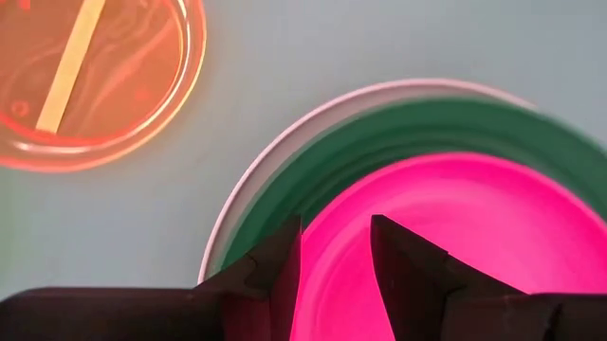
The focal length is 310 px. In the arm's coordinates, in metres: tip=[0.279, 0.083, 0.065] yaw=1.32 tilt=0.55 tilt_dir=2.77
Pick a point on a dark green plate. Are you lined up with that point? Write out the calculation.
Dark green plate: pixel (408, 129)
Where the gripper would land: (321, 228)
Gap right in the picture ≈ 0.045 m
Gap up in the picture ≈ 0.051 m
Picture right, in the arm's axes = (cos(yaw), sin(yaw)) = (cos(1.32), sin(1.32)) = (0.248, 0.969)
Picture up, in the arm's axes = (-sin(yaw), cos(yaw)) = (-0.969, 0.248)
Move = gap right · picture right + gap up · picture up = 0.045 · (0.248, 0.969) + 0.051 · (-0.969, 0.248) = (-0.038, 0.056) m
Target = tip + move = (0.279, 0.083) + (-0.038, 0.056) = (0.241, 0.139) m
Length of the move = √((-0.038)² + 0.056²) = 0.068 m
Lined up (within 0.02 m)? 0.068 ≥ 0.02, so no
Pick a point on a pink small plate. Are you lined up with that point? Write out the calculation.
Pink small plate: pixel (481, 205)
Where the gripper would land: (321, 228)
Gap right in the picture ≈ 0.085 m
Gap up in the picture ≈ 0.012 m
Picture right, in the arm's axes = (cos(yaw), sin(yaw)) = (cos(1.32), sin(1.32)) = (0.248, 0.969)
Picture up, in the arm's axes = (-sin(yaw), cos(yaw)) = (-0.969, 0.248)
Move = gap right · picture right + gap up · picture up = 0.085 · (0.248, 0.969) + 0.012 · (-0.969, 0.248) = (0.009, 0.085) m
Target = tip + move = (0.279, 0.083) + (0.009, 0.085) = (0.288, 0.168) m
Length of the move = √(0.009² + 0.085²) = 0.085 m
Lined up (within 0.02 m)? 0.085 ≥ 0.02, so no
